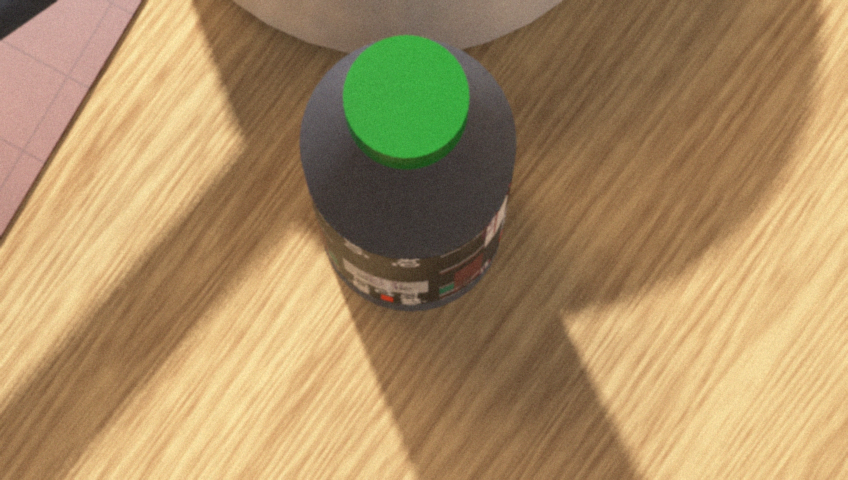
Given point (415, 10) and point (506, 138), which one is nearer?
point (506, 138)

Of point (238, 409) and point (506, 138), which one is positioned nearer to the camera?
point (506, 138)

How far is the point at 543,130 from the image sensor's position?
66.8 cm

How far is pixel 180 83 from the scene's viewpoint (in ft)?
2.200

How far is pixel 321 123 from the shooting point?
54.2cm

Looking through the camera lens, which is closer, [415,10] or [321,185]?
[321,185]

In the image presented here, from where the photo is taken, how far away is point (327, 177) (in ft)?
1.780

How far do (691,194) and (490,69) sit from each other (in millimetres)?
74

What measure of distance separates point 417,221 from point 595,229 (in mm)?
134

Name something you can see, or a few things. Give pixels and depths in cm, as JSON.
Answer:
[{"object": "bottle", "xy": [409, 170], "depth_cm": 52.3}]

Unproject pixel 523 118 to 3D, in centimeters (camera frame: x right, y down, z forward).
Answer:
(3.1, -3.8, 66.8)

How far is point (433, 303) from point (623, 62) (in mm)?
99

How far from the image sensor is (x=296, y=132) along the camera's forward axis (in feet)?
2.191

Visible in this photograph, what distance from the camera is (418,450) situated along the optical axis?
650 mm

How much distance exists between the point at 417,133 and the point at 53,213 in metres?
0.195

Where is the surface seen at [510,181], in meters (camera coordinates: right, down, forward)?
(0.023, -0.015, 0.565)

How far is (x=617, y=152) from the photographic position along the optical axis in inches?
26.23

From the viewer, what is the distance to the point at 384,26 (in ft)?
2.074
